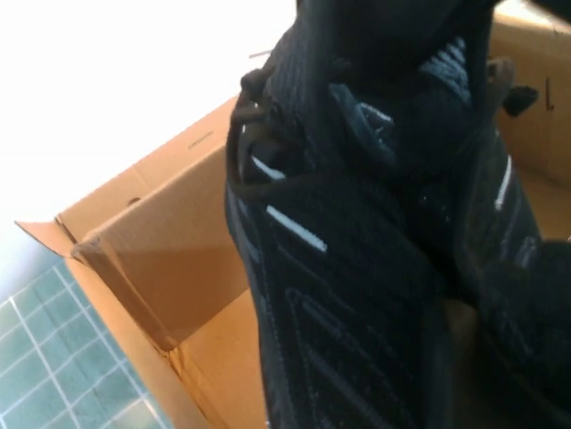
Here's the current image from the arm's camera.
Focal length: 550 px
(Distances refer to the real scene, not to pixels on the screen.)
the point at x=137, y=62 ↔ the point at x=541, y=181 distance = 34.9 centimeters
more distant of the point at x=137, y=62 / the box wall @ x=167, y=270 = the point at x=137, y=62
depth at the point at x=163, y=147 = 53.2 centimeters
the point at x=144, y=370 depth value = 26.6 centimeters
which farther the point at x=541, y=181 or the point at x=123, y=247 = the point at x=541, y=181
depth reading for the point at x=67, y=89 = 45.9 centimeters
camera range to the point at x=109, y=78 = 47.8 centimeters
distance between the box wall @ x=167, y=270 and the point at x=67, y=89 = 18.5 centimeters
